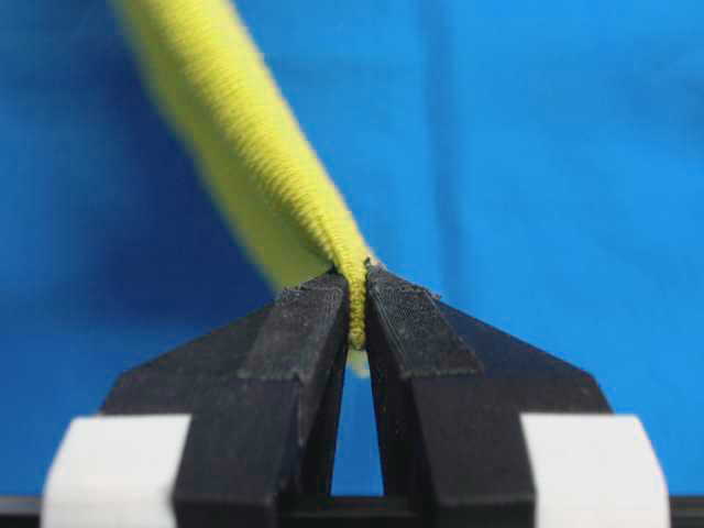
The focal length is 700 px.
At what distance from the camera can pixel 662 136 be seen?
335mm

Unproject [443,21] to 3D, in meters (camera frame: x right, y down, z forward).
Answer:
(0.051, -0.116, 0.340)

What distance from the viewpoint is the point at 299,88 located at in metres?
0.325

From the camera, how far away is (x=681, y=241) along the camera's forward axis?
0.322 meters

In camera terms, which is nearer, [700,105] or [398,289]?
[398,289]

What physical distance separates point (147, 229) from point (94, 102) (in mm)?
65

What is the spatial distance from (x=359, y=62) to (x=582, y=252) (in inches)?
5.35

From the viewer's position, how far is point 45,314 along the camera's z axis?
0.293 meters

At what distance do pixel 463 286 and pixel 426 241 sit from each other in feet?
0.085

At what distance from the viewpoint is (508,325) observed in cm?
30.7

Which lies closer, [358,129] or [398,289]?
[398,289]

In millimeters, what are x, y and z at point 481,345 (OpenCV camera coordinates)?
(19, 12, 96)

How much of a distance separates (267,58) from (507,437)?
28.3 cm

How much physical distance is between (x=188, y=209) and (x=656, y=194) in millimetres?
216

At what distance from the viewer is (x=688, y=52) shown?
347 mm

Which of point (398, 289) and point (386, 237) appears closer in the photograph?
point (398, 289)

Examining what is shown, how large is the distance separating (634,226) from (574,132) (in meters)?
0.052

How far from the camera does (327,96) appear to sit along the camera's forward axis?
1.068ft

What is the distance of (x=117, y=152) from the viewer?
31.1 cm

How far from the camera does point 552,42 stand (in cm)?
34.3

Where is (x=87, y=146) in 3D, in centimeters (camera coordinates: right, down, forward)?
(-11.2, -5.0, 31.1)
